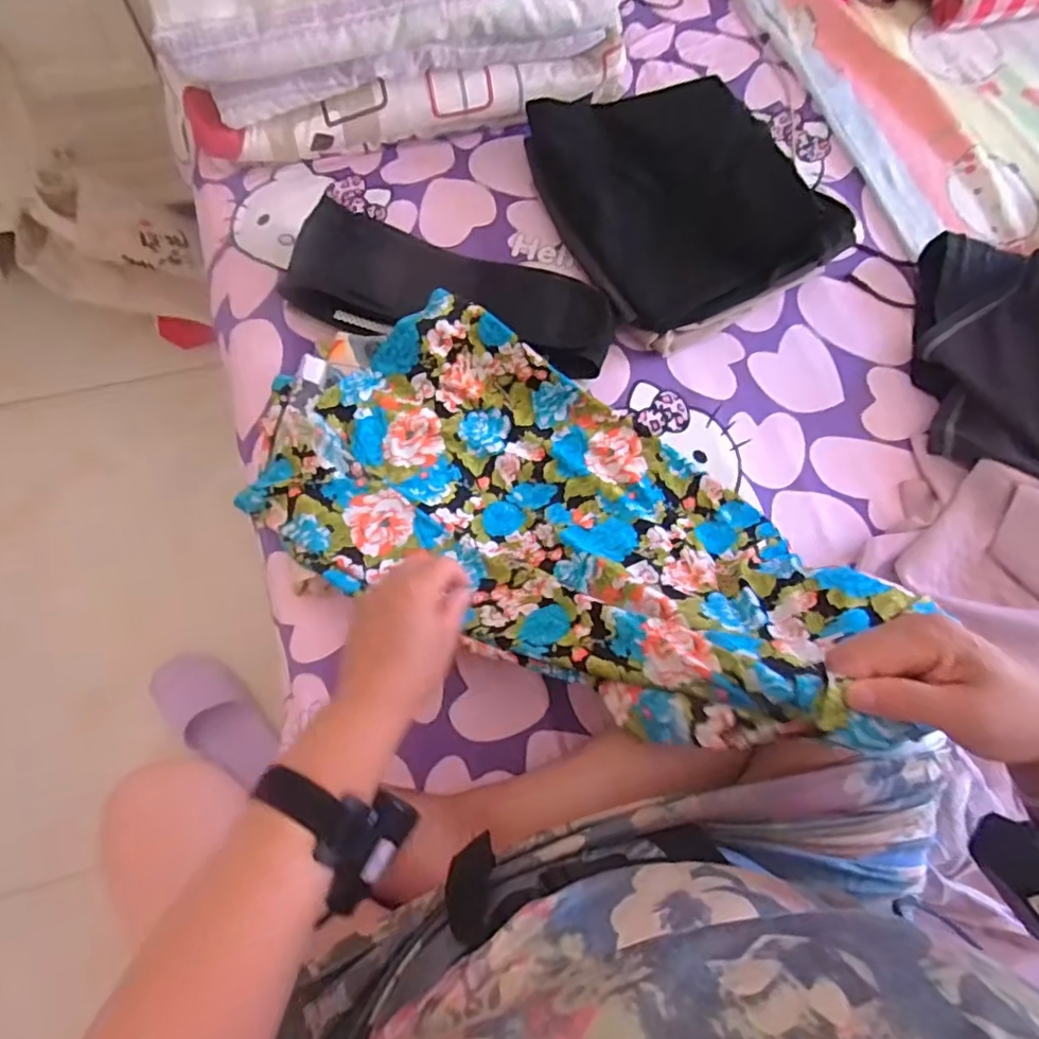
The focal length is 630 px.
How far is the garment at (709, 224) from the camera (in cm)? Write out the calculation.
Opposite edges: (549, 99), (662, 341)
Real size ~ 31.5 cm
Size in the image = sqrt((662 - 549)**2 + (341 - 99)**2) = 267 px
Depth = focal length * real size / size in the image = 630 * 31.5 / 267 = 74.3 cm
